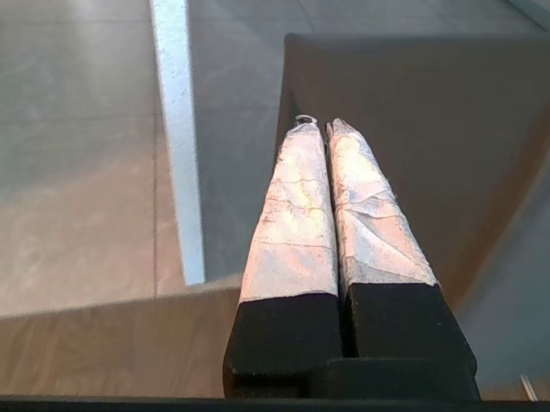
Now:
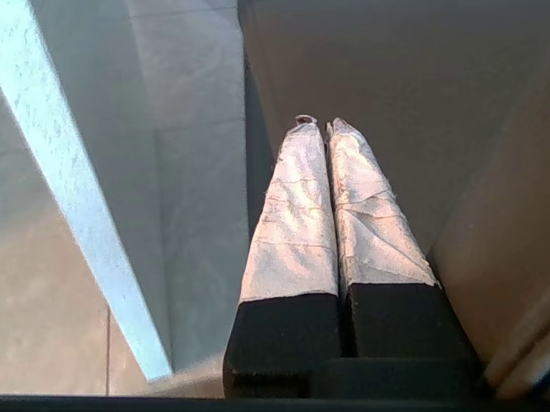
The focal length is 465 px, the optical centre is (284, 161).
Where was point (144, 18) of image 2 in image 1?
hidden
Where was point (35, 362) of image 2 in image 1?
[100, 268]
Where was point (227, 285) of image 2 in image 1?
[247, 227]
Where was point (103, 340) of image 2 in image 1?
[151, 257]
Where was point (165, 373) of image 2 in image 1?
[200, 281]
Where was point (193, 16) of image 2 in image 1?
[220, 23]
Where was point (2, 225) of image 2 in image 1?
[68, 172]
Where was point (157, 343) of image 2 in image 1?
[201, 250]
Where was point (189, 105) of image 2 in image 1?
[218, 94]
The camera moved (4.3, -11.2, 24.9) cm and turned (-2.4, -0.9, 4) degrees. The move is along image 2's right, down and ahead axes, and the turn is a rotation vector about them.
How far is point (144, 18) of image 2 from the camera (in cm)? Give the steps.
Match in image 1: hidden, so can't triangulate
Depth: about 152.0 cm
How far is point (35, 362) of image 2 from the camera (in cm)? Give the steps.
Match in image 1: (100, 268)
Lens distortion: small
With the camera's turn undone = (100, 268) rotated by (2.4, 0.9, -4) degrees = (117, 259)
Shift in y = 259 - 362 = -103 px
Pixels from centre = 259 - 161 = 98 px
Depth = (focal length * move down - pixels from centre * move ahead) / shift = (465 * (-11.2) - 98 * 24.9) / (-103) = (-5208 - 2440.2) / (-103) = -7648.2 / (-103) = 74.3 cm
